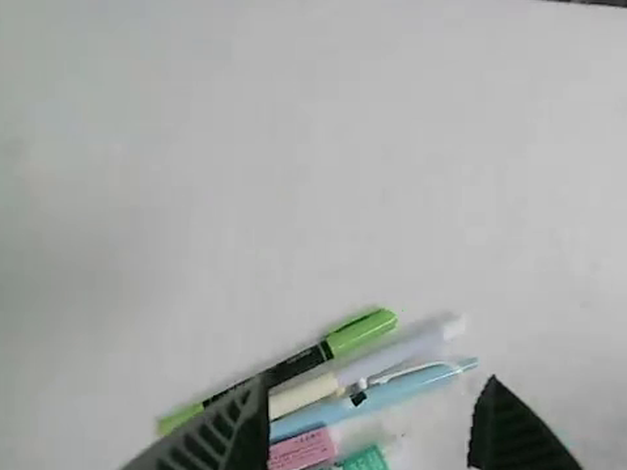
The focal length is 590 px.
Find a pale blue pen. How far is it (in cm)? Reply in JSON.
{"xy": [402, 385], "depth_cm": 31.9}
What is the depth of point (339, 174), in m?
0.367
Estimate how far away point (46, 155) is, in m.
0.386
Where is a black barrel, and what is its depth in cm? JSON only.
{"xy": [295, 364], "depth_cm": 31.8}
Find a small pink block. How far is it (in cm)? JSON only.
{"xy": [300, 454], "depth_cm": 30.0}
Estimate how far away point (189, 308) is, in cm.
34.3
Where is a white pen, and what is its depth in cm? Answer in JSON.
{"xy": [416, 343], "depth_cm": 32.5}
